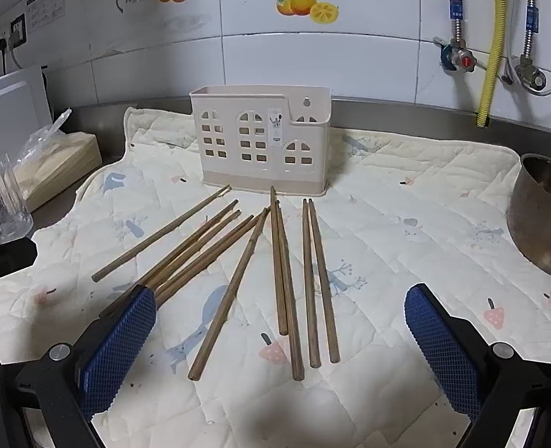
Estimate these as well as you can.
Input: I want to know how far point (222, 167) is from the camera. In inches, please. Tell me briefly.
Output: It's 17.5 inches away.
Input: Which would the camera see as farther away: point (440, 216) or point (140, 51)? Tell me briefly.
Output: I think point (140, 51).
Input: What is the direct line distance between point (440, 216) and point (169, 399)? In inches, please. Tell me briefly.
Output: My estimate is 14.8 inches.
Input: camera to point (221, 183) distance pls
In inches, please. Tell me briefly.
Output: 18.0 inches from the camera.
